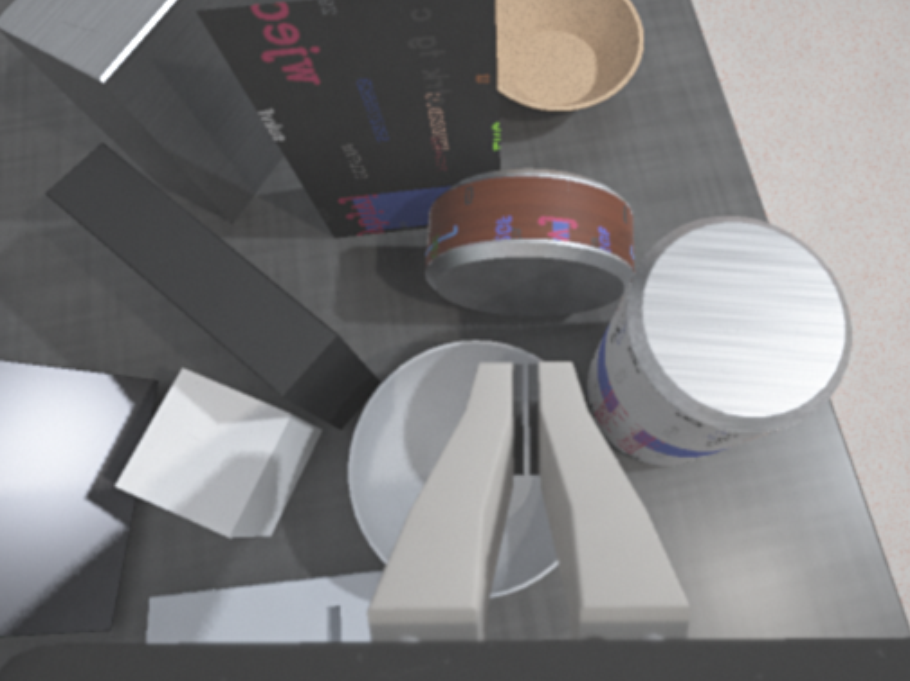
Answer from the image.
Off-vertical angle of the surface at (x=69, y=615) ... 52 degrees
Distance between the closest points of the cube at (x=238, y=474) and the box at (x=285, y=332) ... 5 millimeters
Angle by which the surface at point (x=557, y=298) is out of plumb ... 0 degrees
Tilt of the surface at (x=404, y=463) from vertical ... 41 degrees
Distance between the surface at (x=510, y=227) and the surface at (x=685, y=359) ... 84 millimeters
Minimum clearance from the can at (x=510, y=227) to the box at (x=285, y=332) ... 41 millimeters
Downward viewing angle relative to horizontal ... 75 degrees
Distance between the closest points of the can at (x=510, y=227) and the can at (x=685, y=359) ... 6 millimeters
